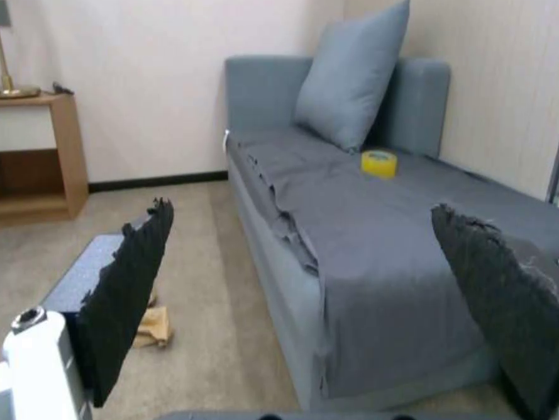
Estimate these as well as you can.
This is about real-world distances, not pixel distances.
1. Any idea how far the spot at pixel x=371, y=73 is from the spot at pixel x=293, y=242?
~82.2 centimeters
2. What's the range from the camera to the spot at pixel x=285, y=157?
~116.0 centimeters
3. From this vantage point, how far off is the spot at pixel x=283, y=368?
~82.2 centimeters
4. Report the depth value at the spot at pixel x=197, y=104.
~182.1 centimeters
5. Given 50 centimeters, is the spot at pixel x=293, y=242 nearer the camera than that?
nope
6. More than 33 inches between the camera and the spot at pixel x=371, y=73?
yep
